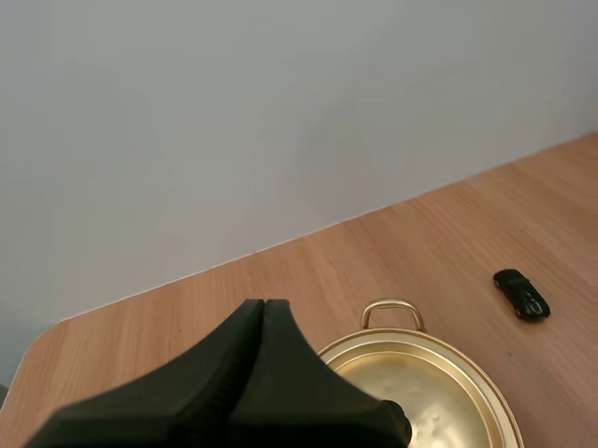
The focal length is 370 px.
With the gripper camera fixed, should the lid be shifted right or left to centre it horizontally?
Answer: Left.
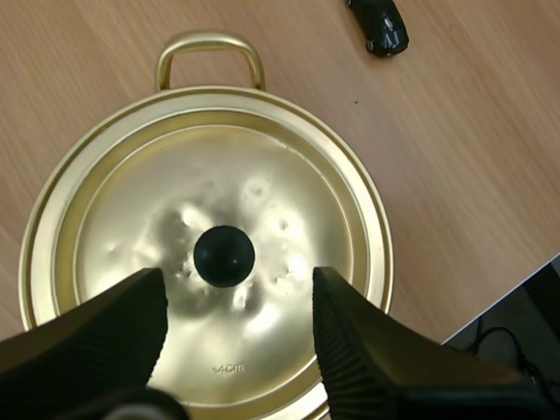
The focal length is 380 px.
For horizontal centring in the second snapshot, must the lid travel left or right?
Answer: Right.
